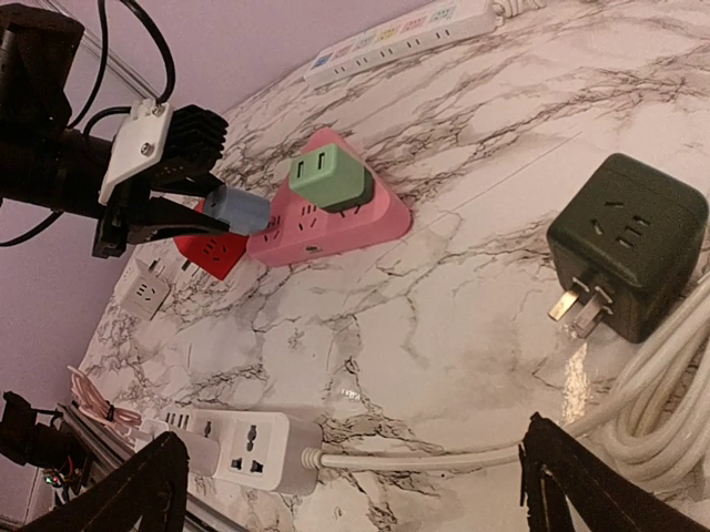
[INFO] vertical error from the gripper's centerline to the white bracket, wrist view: 3 inches up
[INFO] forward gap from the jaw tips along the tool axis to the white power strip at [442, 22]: 16 inches
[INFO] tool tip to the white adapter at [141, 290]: 17 inches
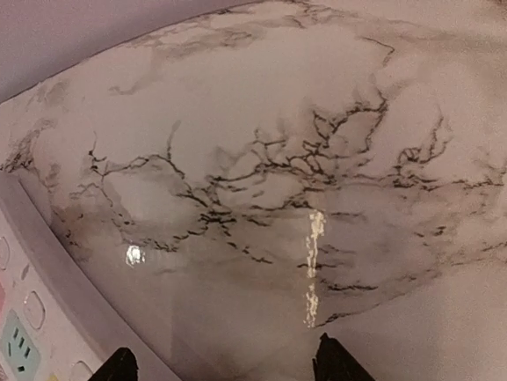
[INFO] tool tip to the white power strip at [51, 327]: 3 inches
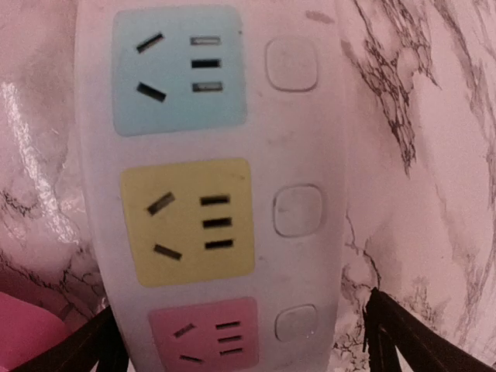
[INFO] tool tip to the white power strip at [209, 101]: 3 inches
